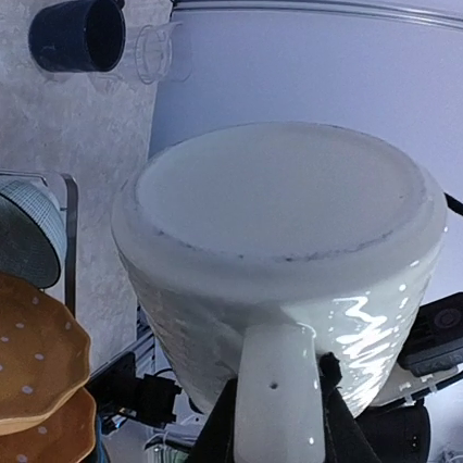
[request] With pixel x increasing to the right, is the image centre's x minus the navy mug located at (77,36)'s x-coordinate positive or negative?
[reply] Positive.
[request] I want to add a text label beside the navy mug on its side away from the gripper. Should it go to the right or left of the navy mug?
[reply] Left.
